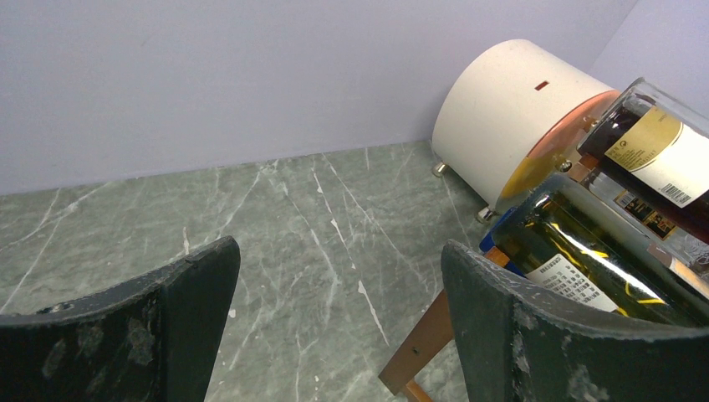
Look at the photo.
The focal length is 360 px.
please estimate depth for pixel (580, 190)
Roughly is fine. Around 245mm
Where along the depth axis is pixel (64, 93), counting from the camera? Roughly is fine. Around 459mm
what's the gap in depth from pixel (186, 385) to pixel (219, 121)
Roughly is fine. Around 461mm
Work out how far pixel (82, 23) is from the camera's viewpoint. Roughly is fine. Around 412mm
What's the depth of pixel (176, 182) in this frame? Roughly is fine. Around 581mm
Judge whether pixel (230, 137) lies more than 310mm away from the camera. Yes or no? Yes
